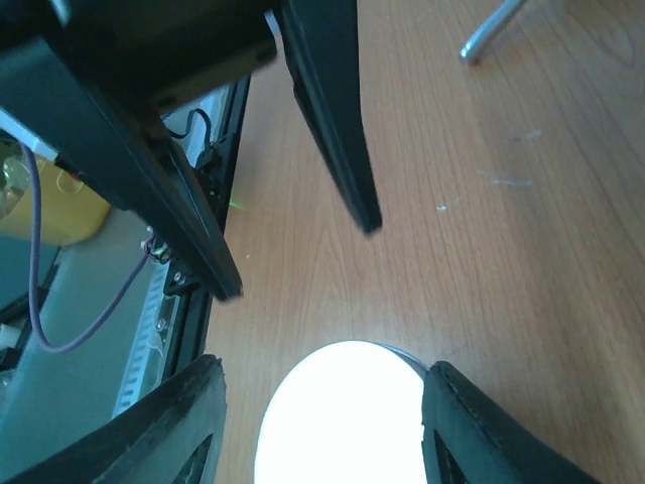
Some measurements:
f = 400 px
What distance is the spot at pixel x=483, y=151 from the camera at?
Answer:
0.237 metres
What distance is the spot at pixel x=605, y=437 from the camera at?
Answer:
0.146 metres
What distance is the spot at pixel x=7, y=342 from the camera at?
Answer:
0.675 metres
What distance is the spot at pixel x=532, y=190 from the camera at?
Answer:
0.207 metres
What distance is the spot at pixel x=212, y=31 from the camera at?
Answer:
0.125 metres
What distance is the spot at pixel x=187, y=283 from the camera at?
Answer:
0.377 metres
